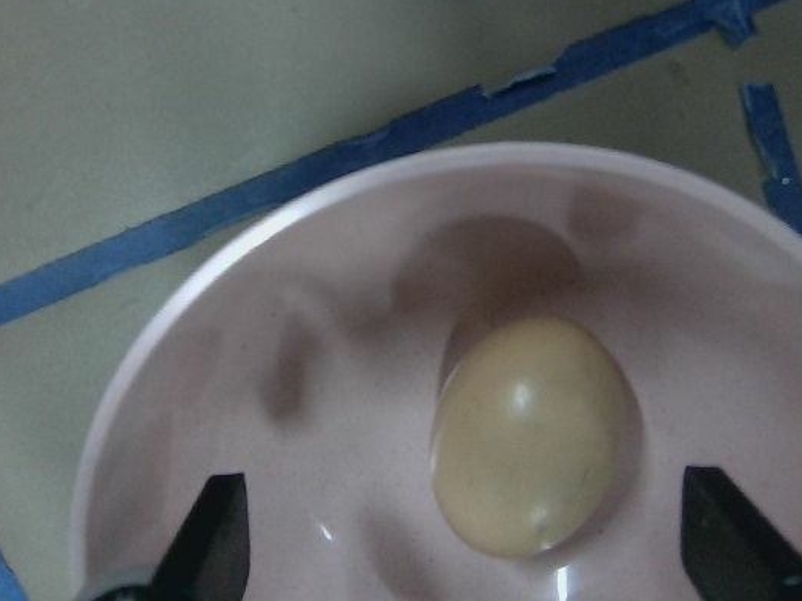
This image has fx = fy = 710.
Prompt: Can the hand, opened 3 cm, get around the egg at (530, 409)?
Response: no

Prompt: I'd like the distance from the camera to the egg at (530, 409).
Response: 15.4 cm.

